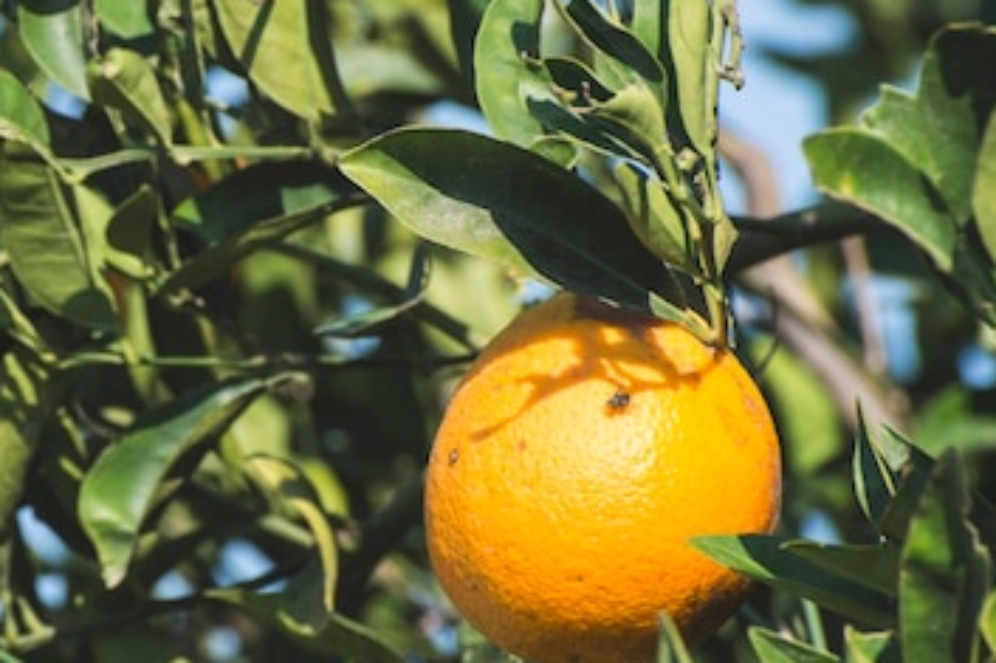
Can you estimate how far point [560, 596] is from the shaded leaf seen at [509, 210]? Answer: roughly 8.2 centimeters
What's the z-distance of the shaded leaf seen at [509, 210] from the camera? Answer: roughly 82.2 centimeters
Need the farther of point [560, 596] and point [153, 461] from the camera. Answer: point [153, 461]
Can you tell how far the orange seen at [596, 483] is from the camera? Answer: roughly 81.1 centimeters
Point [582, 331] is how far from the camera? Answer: roughly 83.5 centimeters
